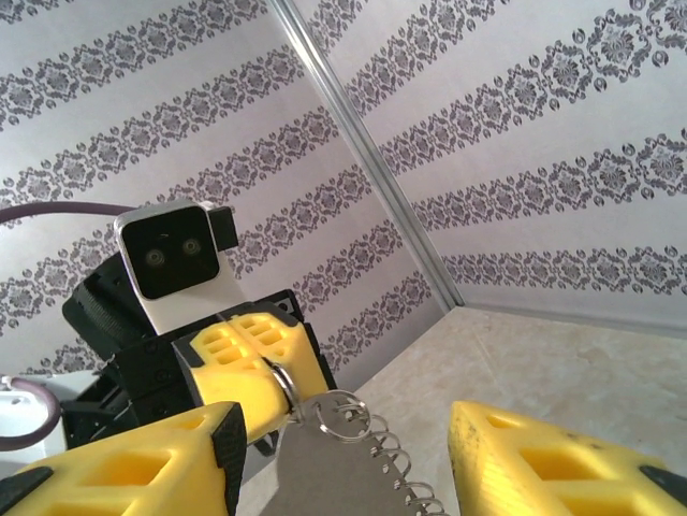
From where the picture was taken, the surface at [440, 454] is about 0.56 m away.
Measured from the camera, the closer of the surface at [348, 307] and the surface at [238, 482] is the surface at [238, 482].
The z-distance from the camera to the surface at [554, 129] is 0.53 m.
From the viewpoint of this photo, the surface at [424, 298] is 0.95 m away.
